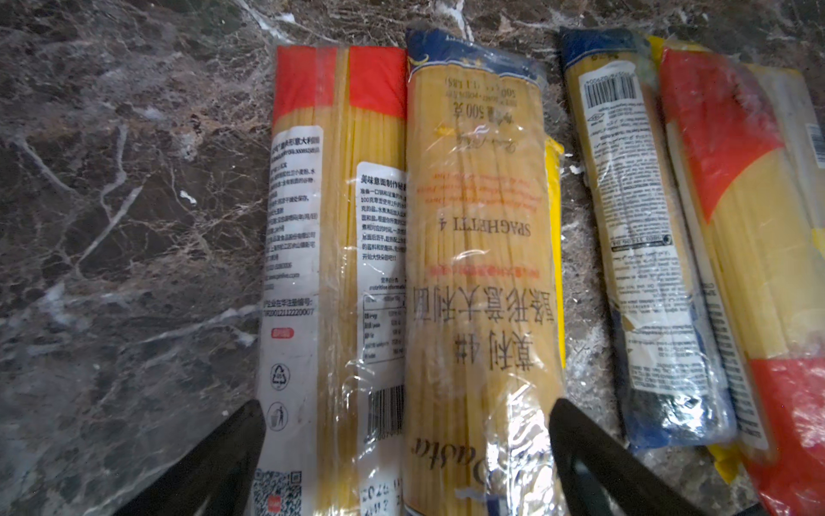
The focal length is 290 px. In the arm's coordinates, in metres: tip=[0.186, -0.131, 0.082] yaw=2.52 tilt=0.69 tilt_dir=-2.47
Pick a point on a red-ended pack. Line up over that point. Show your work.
Red-ended pack: at (313, 201)
Going straight down, the gripper lands at: (381, 385)
Offset right in the picture: about -0.035 m
Offset up in the picture: about 0.081 m
Picture right, in the arm's axes = (cos(yaw), sin(yaw)) = (cos(2.52), sin(2.52)) = (-0.813, 0.582)
Picture up, in the arm's axes = (-sin(yaw), cos(yaw)) = (-0.582, -0.813)
Move = offset right * picture right + offset up * picture up = -0.035 * (-0.813, 0.582) + 0.081 * (-0.582, -0.813) = (-0.019, -0.086) m
New position = tip + move = (0.186, -0.131) + (-0.019, -0.086) = (0.167, -0.217) m
Length of the move = sqrt((-0.019)^2 + (-0.086)^2) = 0.088 m
Lined up already (within 0.02 m)? 0.088 >= 0.02, so no
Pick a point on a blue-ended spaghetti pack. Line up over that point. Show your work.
Blue-ended spaghetti pack: at (482, 201)
Going straight down, the gripper lands at: (381, 385)
Offset right in the picture: about 0.042 m
Offset up in the picture: about 0.078 m
Picture right, in the arm's axes = (cos(yaw), sin(yaw)) = (cos(2.52), sin(2.52)) = (-0.813, 0.582)
Picture up, in the arm's axes = (-sin(yaw), cos(yaw)) = (-0.582, -0.813)
Move = offset right * picture right + offset up * picture up = 0.042 * (-0.813, 0.582) + 0.078 * (-0.582, -0.813) = (-0.080, -0.039) m
New position = tip + move = (0.186, -0.131) + (-0.080, -0.039) = (0.106, -0.170) m
Length of the move = sqrt((-0.080)^2 + (-0.039)^2) = 0.089 m
Lined up already (within 0.02 m)? 0.089 >= 0.02, so no
